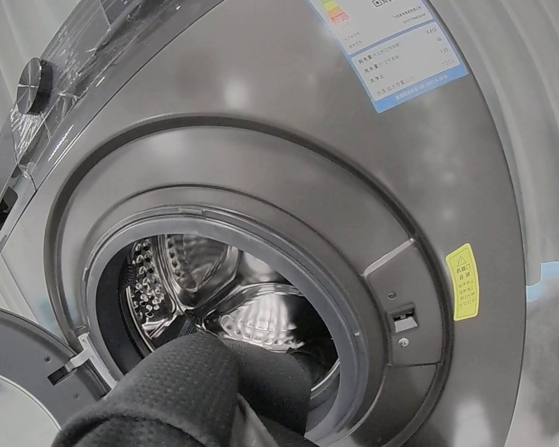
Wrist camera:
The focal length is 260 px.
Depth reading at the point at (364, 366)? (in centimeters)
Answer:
19.7
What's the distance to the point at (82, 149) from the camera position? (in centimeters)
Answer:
18.5
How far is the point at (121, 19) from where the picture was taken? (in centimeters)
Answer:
14.4
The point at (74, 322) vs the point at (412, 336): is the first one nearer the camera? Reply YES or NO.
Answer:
NO
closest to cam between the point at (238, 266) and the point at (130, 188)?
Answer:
point at (130, 188)
